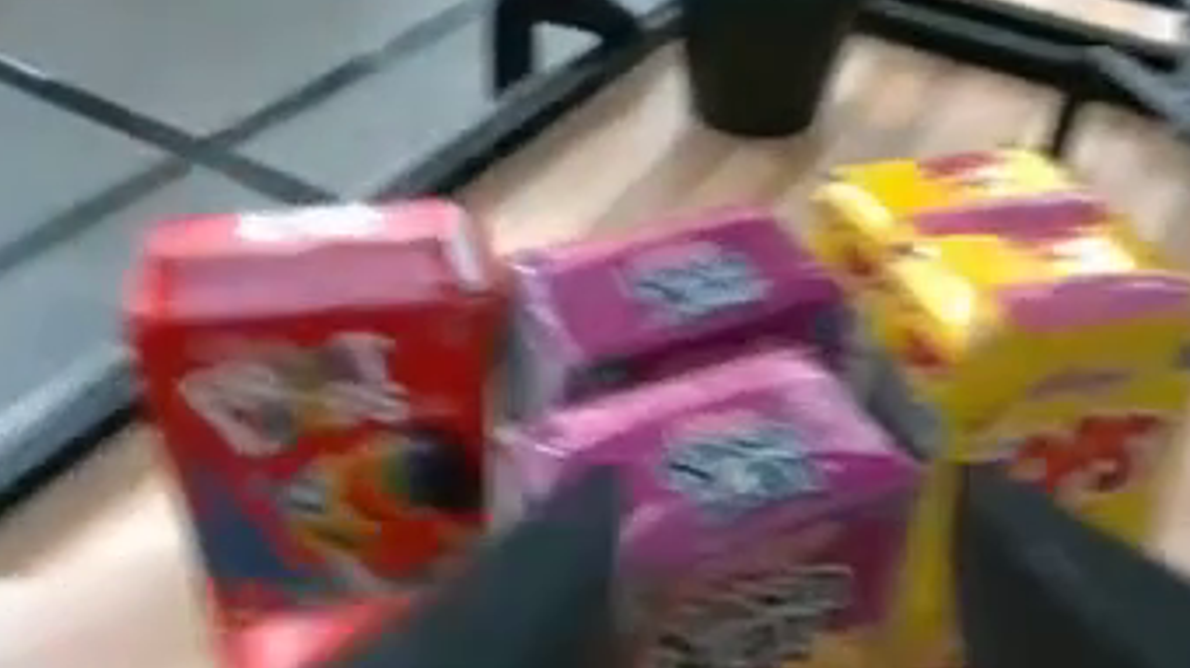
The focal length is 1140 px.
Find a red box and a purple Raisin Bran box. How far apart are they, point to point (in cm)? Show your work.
Red box: at (320, 309), depth ≈ 24.5 cm
Purple Raisin Bran box: at (771, 480), depth ≈ 21.1 cm
Difference in the image plane ≈ 10.1 cm
Depth difference = 24.5 - 21.1 = 3.4 cm
Straight-line distance = √(difference in the image plane² + depth difference²) = √(10.1² + 3.4²) = 10.7 cm
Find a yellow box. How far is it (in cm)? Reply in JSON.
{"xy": [1034, 327], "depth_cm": 25.0}
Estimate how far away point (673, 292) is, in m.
0.255
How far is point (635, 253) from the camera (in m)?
0.264
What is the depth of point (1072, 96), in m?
0.733
